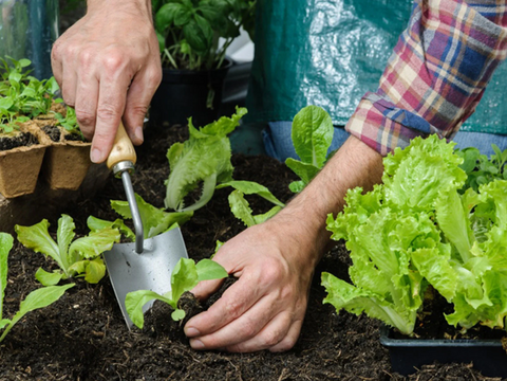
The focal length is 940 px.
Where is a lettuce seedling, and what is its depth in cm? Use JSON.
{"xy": [396, 235], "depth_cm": 82.9}
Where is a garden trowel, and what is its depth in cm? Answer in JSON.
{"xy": [139, 252], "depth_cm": 98.7}
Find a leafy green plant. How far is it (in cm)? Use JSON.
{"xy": [201, 162], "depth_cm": 112.1}
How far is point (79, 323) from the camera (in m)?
0.907
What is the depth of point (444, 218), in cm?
83.4
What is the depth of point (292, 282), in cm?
90.5
